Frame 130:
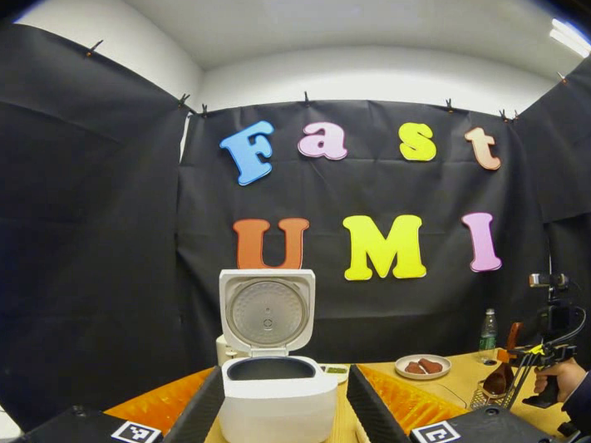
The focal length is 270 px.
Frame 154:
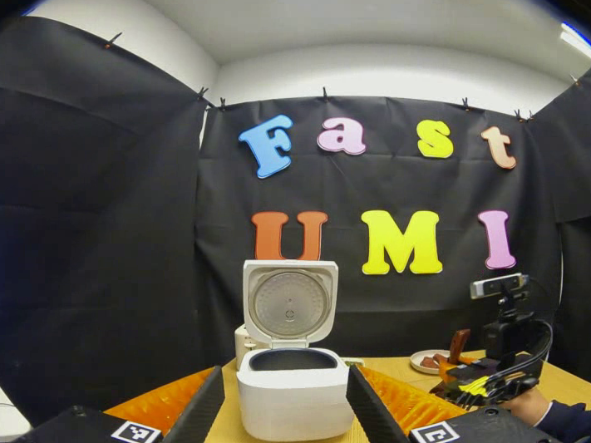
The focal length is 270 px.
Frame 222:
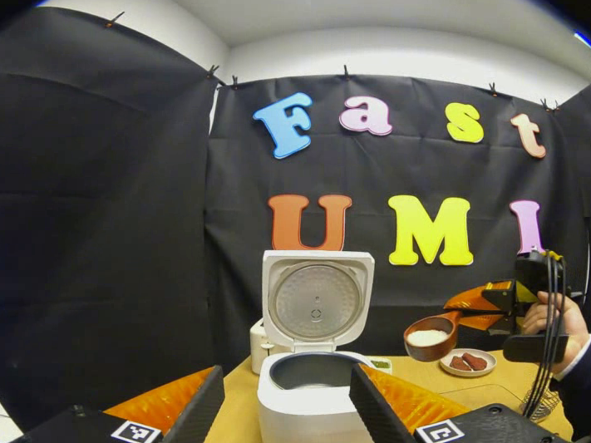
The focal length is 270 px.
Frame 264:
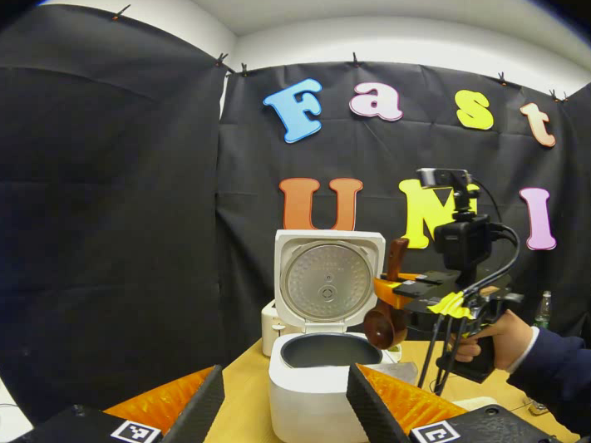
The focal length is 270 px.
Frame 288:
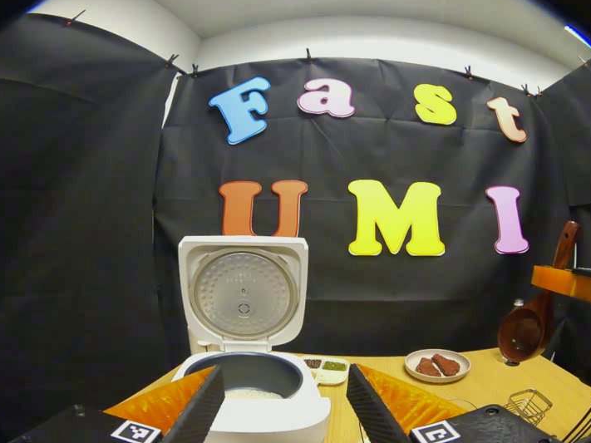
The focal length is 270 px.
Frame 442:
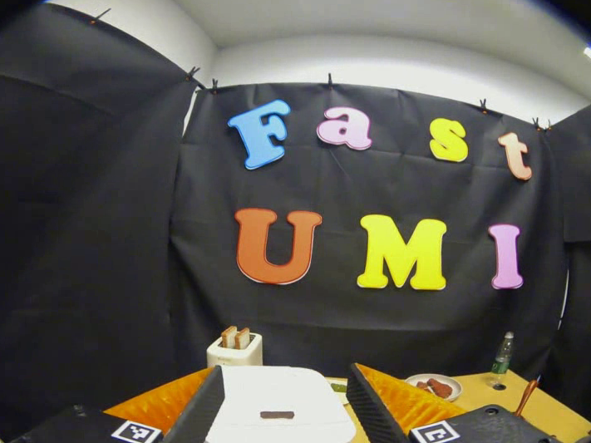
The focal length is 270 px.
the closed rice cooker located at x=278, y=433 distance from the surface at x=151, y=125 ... 1078 millimetres
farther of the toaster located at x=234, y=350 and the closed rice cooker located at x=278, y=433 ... the toaster
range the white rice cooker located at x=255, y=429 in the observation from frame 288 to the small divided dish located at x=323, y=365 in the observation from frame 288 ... 517 millimetres
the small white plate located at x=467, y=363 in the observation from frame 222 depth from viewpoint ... 583 millimetres
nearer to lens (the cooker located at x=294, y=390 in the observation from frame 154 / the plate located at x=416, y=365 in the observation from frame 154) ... the cooker
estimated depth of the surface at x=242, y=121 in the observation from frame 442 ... 1056 millimetres
